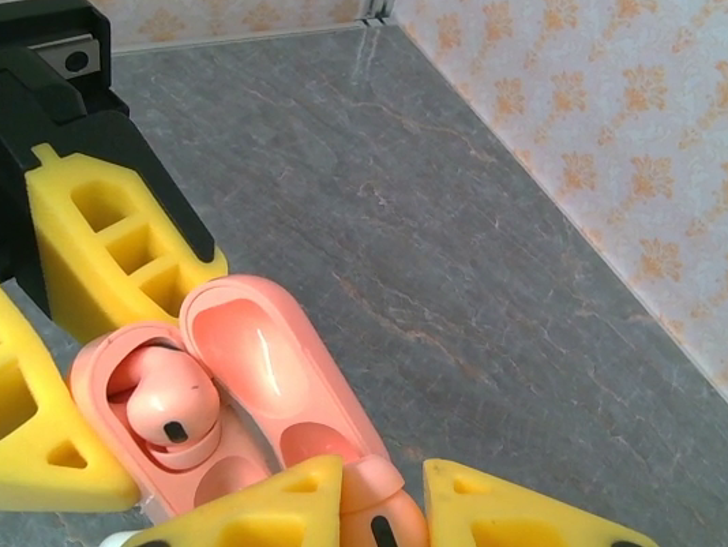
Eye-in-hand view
Question: Which is further into the scene, the seated earbud near (172, 404) or pixel (236, 89)? Reply in plain English.
Answer: Between the seated earbud near (172, 404) and pixel (236, 89), the one lying at greater depth is pixel (236, 89).

Question: Which is further into the scene, pixel (111, 472) or pixel (533, 295)? Reply in plain English.
Answer: Between pixel (111, 472) and pixel (533, 295), the one lying at greater depth is pixel (533, 295).

Question: Which is further into the scene, pixel (590, 149) or pixel (683, 398)? Reply in plain English.
Answer: Between pixel (590, 149) and pixel (683, 398), the one lying at greater depth is pixel (590, 149).

Question: So how far is pixel (533, 295) from the seated earbud near (172, 404)? Roughly is fine. Reply in plain English.
Answer: From pixel (533, 295) to the seated earbud near (172, 404) it is 0.52 m.

Question: what is distance of pixel (308, 191) to the camera
Roughly is fine. Reply in plain English.
Answer: The scene depth at pixel (308, 191) is 0.57 m.

Question: Let me know the depth of pixel (640, 89). Roughly is fine. Reply in plain English.
Answer: The depth of pixel (640, 89) is 0.56 m.

Question: What's the as-the-crow-flies distance from pixel (308, 191) to pixel (236, 89)? Roughly is fine. Reply in plain English.
Answer: The Euclidean distance from pixel (308, 191) to pixel (236, 89) measures 0.17 m.

